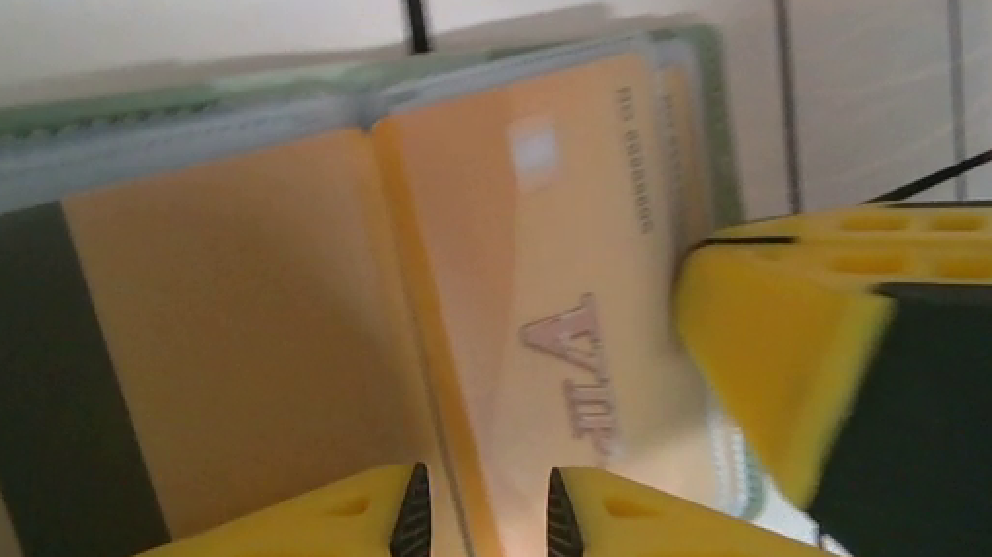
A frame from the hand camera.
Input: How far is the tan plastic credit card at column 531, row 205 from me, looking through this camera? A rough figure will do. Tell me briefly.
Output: Roughly 5 inches from the viewpoint.
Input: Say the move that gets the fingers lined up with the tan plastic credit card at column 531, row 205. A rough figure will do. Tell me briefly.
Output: 0 inches right and 1 inch up, then it's aligned.
